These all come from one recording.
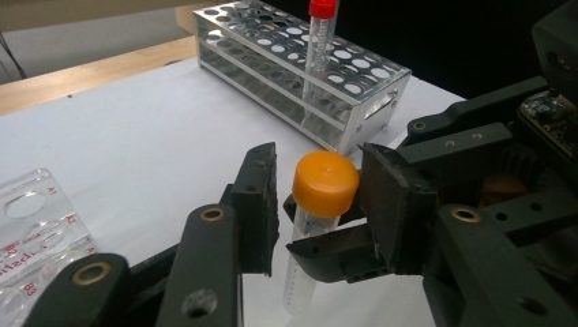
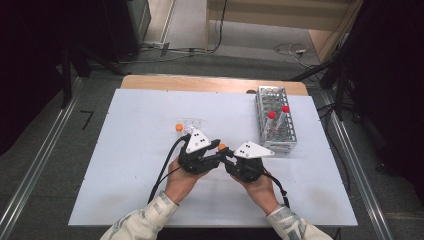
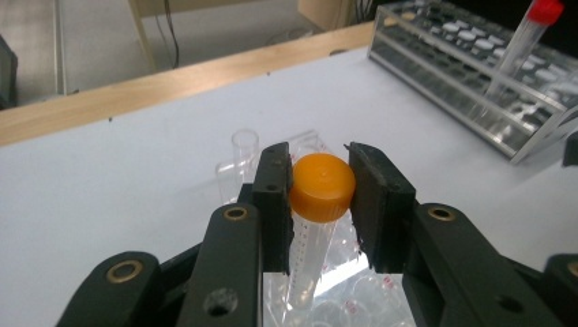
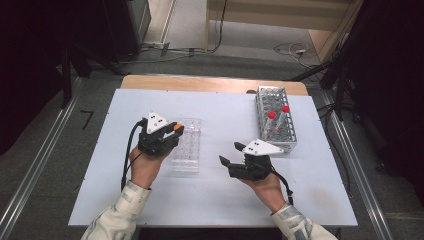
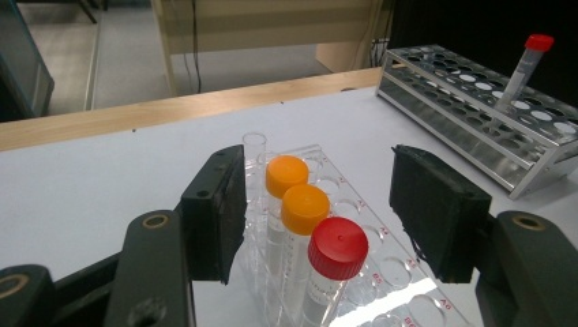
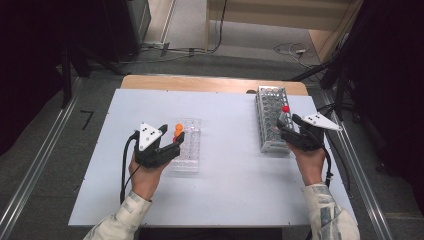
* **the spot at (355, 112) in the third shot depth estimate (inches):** 13.8
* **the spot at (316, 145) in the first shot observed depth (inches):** 12.3
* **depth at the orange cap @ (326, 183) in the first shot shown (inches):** 3.6
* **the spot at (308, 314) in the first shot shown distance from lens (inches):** 7.6
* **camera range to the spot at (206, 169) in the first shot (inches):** 10.7
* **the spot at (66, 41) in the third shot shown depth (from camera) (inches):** 71.3
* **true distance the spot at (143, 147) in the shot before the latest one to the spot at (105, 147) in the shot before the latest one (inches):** 1.6
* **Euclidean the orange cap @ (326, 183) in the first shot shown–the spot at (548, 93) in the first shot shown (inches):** 4.0
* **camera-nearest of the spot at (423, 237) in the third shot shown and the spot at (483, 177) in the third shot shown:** spot at (423, 237) in the third shot shown
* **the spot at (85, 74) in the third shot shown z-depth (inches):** 62.1
